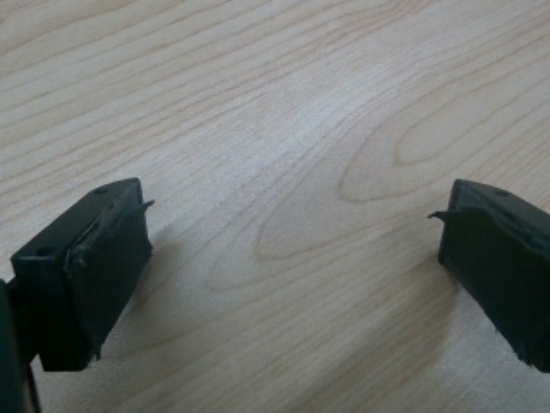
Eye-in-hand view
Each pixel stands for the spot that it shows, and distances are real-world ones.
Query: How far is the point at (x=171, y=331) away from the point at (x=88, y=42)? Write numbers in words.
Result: eleven centimetres
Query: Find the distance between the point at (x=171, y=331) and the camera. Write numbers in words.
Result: ten centimetres
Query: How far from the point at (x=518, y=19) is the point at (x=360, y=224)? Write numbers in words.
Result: eleven centimetres
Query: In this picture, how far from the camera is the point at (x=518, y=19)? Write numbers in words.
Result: fourteen centimetres
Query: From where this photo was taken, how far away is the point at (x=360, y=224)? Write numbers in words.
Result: eleven centimetres
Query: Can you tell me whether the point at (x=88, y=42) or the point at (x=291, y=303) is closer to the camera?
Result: the point at (x=291, y=303)
